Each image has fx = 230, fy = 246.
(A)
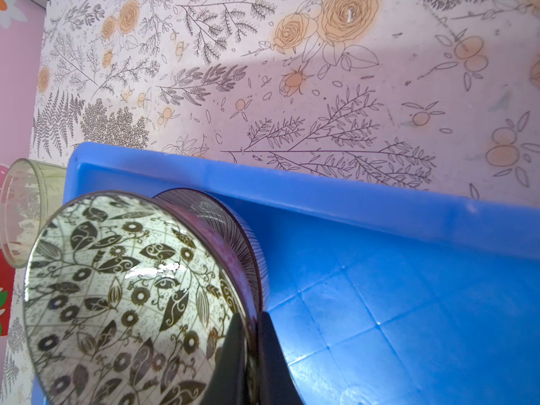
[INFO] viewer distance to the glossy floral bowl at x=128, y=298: 13.2 centimetres
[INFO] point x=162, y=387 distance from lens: 12.1 centimetres
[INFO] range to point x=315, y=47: 17.3 centimetres
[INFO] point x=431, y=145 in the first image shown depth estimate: 14.5 centimetres
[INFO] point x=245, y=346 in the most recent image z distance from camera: 7.8 centimetres
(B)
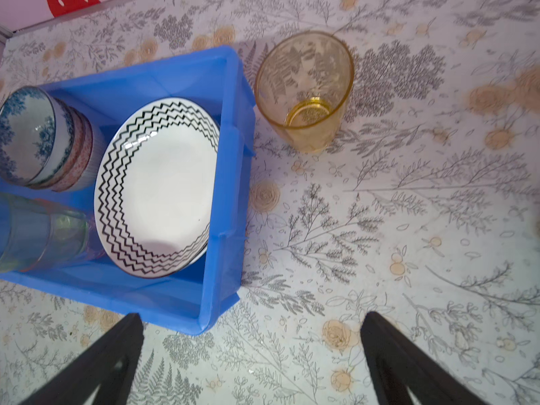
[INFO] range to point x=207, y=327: 18.1 centimetres
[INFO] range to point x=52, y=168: 25.8 centimetres
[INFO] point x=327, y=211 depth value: 26.3 centimetres
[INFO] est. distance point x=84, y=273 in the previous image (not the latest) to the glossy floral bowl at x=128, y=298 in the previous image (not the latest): 2.8 centimetres
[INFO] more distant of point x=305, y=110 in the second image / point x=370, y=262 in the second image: Point x=305, y=110 in the second image
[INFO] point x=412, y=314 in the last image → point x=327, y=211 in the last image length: 11.9 centimetres
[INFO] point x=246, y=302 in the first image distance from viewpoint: 7.9 centimetres
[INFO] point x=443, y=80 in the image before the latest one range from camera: 14.3 centimetres
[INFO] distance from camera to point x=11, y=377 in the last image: 36.2 centimetres
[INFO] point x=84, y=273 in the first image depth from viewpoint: 11.6 centimetres
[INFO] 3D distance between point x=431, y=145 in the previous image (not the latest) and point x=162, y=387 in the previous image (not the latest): 20.1 centimetres
